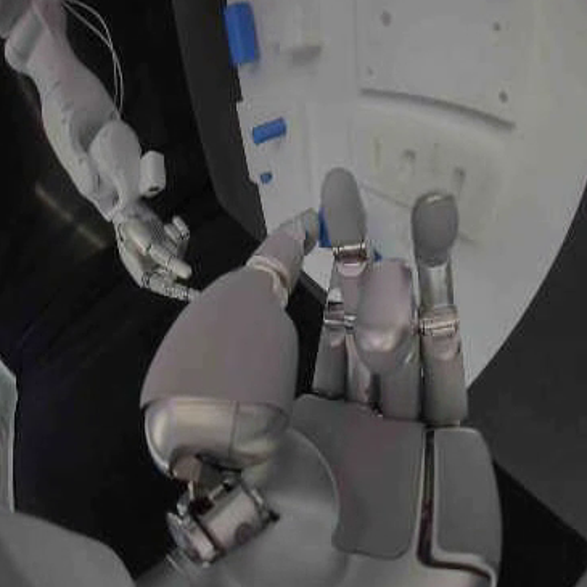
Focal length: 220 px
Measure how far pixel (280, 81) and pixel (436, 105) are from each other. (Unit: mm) 150 mm.
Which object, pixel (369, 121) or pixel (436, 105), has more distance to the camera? Pixel (369, 121).
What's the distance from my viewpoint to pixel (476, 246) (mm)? 119 mm.
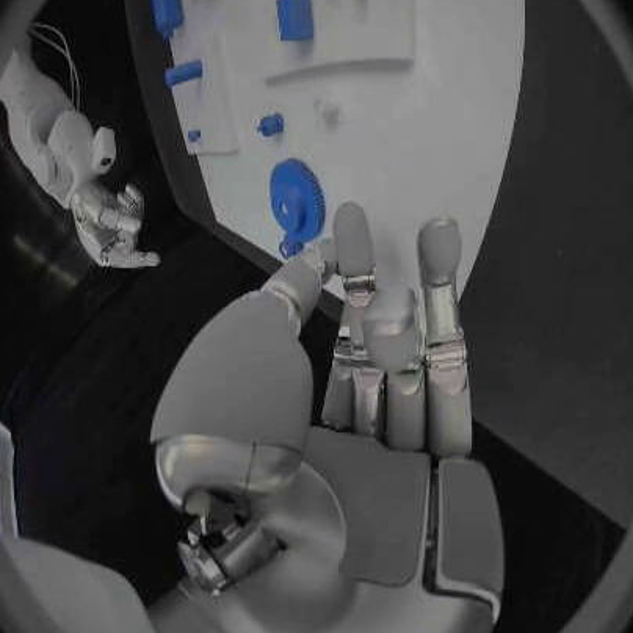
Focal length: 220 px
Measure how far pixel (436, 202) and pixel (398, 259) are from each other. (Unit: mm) 48 mm.
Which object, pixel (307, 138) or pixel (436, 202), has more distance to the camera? Pixel (307, 138).
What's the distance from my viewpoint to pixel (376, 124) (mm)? 106 mm.
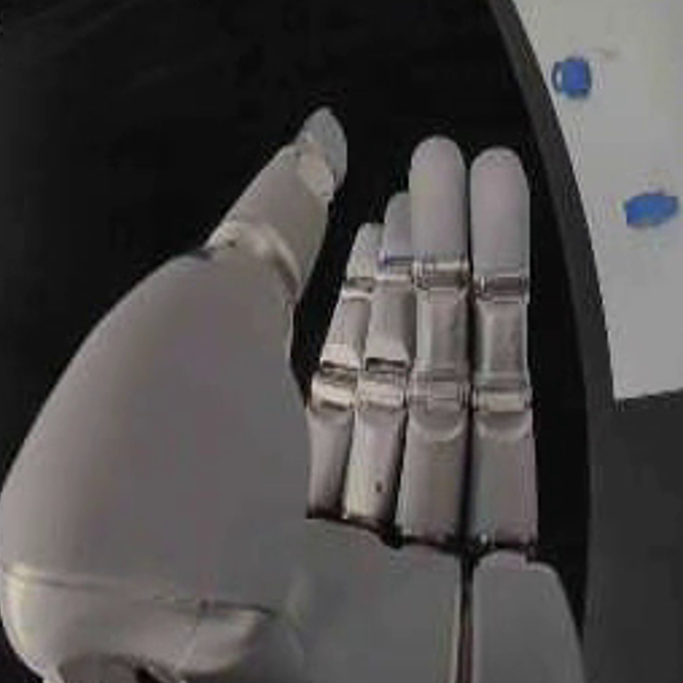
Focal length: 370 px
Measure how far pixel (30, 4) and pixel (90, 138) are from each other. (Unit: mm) 1020 mm.
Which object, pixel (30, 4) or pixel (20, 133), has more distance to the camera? Pixel (30, 4).
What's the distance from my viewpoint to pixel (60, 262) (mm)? 702 mm.
